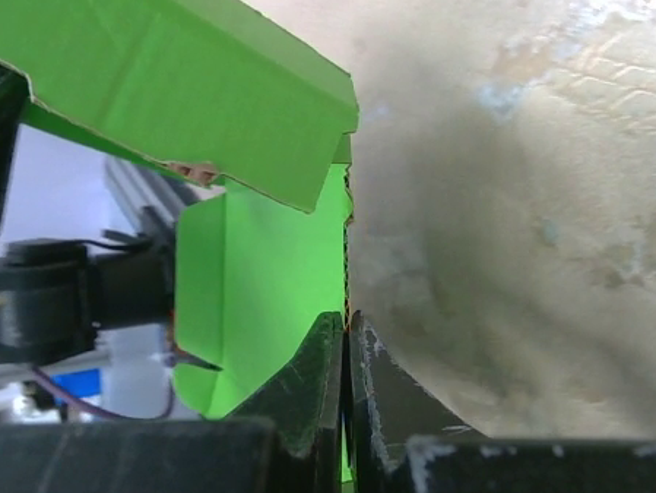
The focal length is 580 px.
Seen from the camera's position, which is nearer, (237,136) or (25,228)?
(237,136)

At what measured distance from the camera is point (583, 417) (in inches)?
6.66

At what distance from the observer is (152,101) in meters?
0.12

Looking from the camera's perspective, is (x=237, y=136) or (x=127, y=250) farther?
(x=127, y=250)

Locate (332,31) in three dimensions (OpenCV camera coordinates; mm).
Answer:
(2, -100, 270)

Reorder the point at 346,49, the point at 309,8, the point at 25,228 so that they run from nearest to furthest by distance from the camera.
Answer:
the point at 346,49 → the point at 309,8 → the point at 25,228

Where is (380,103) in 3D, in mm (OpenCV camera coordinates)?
(22, -60, 243)

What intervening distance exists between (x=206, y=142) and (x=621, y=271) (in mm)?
115

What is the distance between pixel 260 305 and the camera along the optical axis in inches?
8.08

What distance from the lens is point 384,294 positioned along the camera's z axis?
251mm

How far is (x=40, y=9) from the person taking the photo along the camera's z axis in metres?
0.11

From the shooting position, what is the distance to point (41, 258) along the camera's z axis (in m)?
0.41

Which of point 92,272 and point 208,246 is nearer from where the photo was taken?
point 208,246

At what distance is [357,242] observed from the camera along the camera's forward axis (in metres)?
0.27

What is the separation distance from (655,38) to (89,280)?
1.310 feet

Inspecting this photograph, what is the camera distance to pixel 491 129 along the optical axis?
0.19m

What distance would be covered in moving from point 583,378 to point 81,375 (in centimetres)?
73.7

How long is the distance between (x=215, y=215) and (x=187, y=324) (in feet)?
0.15

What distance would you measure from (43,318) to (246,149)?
33.6cm

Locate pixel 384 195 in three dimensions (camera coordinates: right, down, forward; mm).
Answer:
(24, -22, 245)

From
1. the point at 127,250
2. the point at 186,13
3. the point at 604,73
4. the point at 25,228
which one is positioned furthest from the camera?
the point at 25,228

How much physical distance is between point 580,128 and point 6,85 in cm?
18.1

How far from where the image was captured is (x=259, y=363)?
0.671 feet
